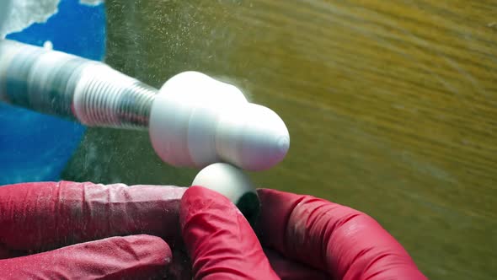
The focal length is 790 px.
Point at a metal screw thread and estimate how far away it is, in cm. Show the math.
Location: (113, 99)
Endpoints: (76, 91), (151, 108)
Size in the image = √((151 - 76)² + (108 - 91)²) = 77 px
Actual size ≈ 2.7 cm
Depth = focal length · actual size / size in the image = 790 · 2.7 / 77 = 27.7 cm
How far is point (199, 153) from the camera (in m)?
0.267
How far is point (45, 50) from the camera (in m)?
0.284
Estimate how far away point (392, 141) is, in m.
0.307
